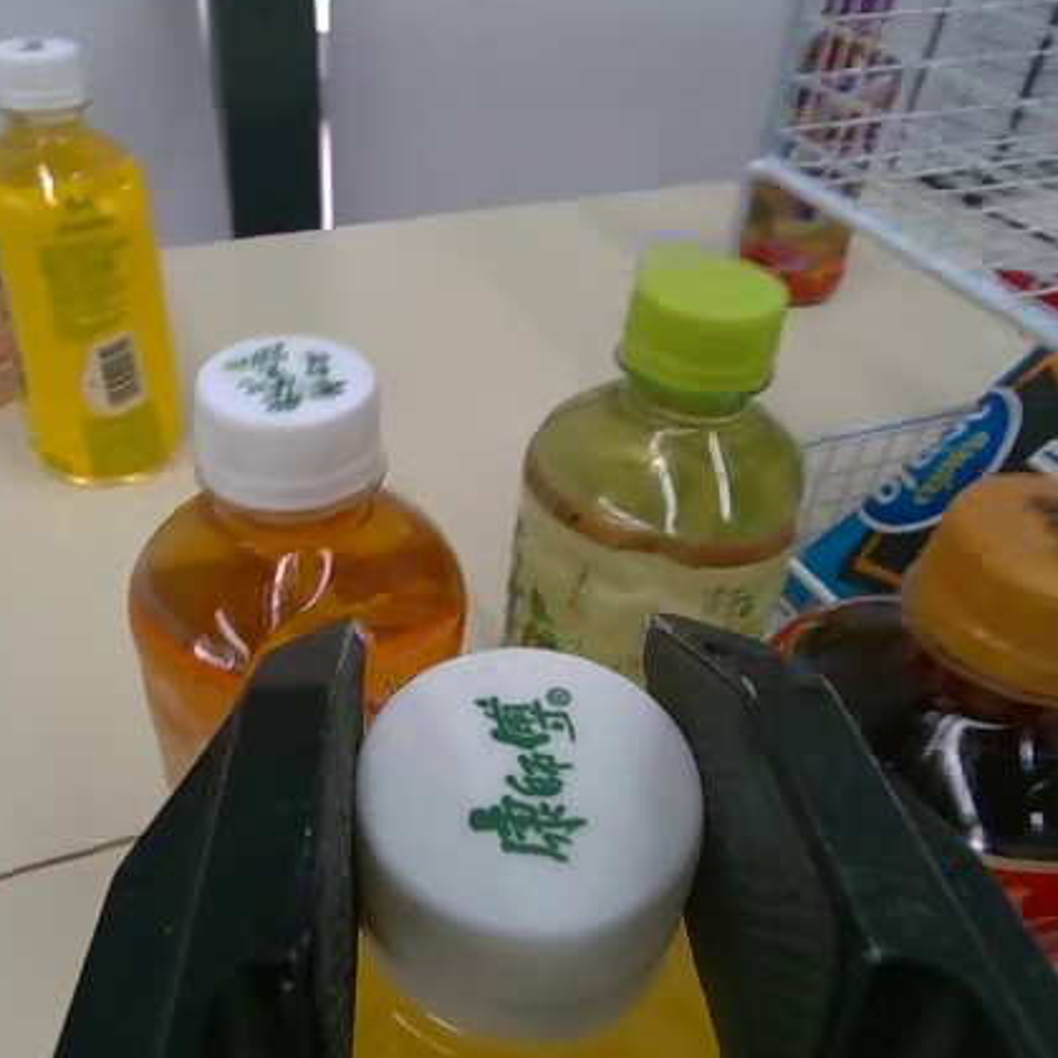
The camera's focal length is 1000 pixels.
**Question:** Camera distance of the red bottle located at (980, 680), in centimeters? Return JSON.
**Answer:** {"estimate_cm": 13.5}

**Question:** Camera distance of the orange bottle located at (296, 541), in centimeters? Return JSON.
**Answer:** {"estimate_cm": 16.7}

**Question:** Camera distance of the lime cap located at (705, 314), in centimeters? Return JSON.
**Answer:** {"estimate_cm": 18.1}

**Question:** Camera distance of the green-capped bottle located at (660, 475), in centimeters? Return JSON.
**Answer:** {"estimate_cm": 19.7}

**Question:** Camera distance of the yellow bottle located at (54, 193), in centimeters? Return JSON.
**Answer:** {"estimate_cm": 32.5}

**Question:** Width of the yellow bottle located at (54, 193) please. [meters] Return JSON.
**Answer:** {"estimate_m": 0.053}

